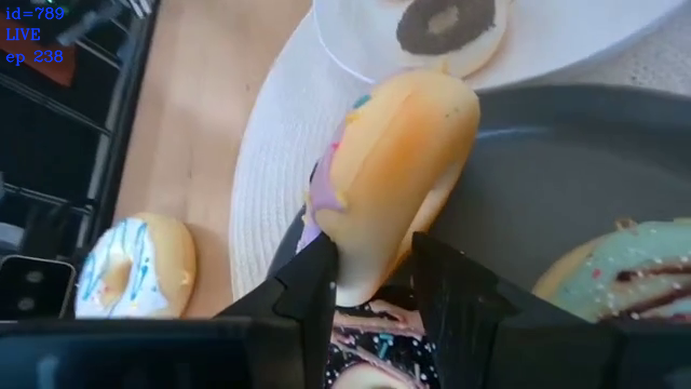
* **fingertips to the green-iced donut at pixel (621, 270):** 0.063 meters
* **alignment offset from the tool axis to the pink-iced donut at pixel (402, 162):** 0.004 meters to the right, then 0.032 meters up
